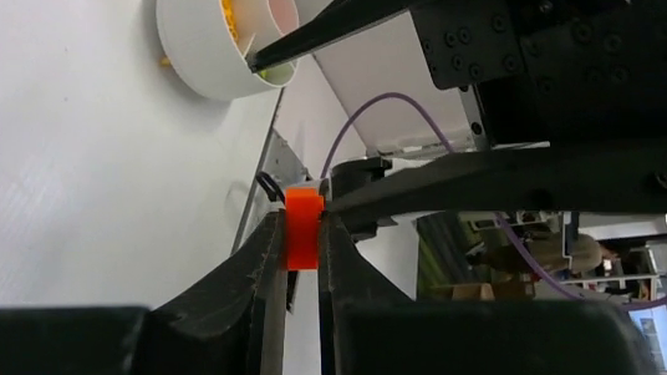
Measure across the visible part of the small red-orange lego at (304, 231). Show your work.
Physical size ≈ 2.5 cm
Opposite edges: (304, 187), (304, 269)
Size in pixels = 269 - 187 = 82 px
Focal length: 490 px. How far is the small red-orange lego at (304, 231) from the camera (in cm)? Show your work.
Depth = focal length × physical size / size in pixels = 490 × 2.5 / 82 = 14.9 cm
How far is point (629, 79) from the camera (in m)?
0.146
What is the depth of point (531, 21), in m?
0.174
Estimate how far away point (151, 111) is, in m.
0.465
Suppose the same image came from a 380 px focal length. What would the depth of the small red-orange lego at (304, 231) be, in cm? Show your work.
Depth = focal length × physical size / size in pixels = 380 × 2.5 / 82 = 11.6 cm
